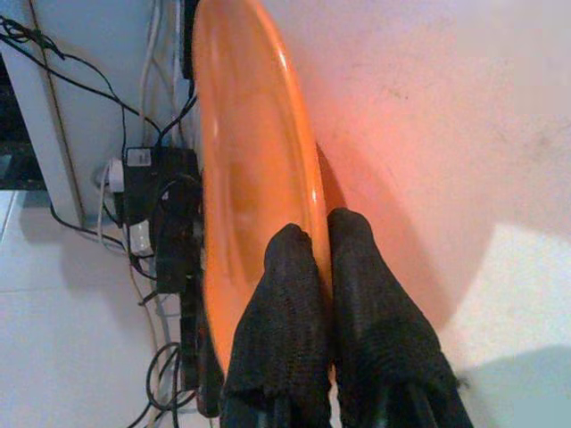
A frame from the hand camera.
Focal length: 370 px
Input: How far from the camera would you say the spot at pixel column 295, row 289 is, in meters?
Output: Approx. 0.069 m
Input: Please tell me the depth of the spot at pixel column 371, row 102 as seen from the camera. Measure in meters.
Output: Approx. 0.123 m
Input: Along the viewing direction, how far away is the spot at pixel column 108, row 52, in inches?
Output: Approx. 18.1 in
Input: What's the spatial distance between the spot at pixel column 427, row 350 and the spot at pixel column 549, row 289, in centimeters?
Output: Approx. 4.1 cm
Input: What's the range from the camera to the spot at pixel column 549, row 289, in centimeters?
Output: Approx. 8.1 cm
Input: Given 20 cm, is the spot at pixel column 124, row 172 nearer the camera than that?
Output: Nope
